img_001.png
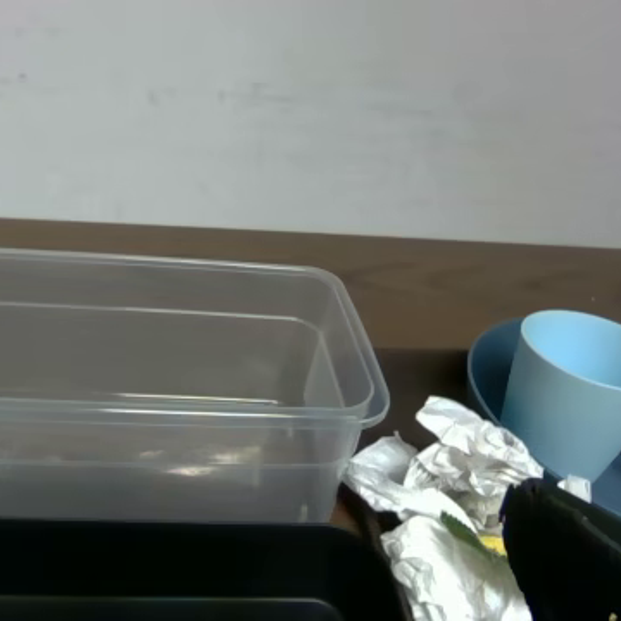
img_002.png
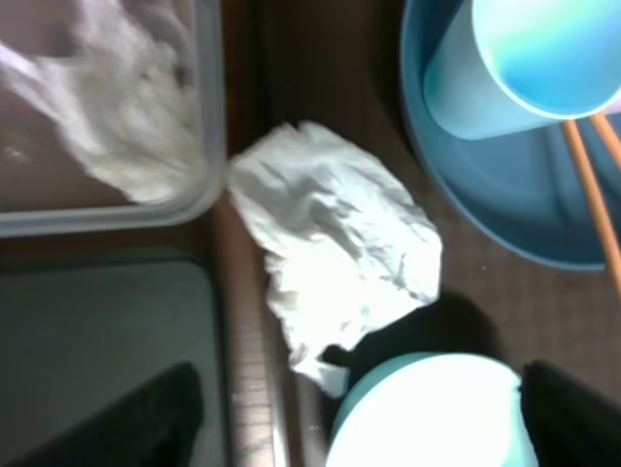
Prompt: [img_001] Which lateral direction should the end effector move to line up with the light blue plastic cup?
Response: right

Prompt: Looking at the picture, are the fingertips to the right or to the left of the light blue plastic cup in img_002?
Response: left

